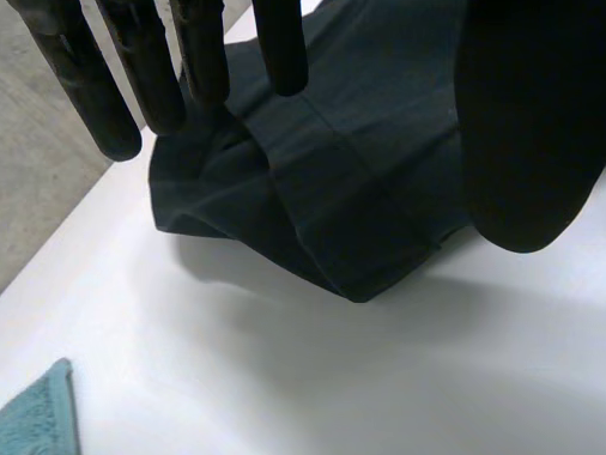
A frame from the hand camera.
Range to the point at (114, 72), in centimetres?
It's roughly 54cm from the lens.
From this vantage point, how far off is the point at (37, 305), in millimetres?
Around 378mm.
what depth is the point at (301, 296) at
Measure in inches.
The point at (301, 296) sits about 8in away.
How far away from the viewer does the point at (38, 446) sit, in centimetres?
19cm or so.
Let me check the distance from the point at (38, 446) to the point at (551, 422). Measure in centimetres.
I get 19cm.
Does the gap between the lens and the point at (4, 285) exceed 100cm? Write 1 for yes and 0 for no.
0
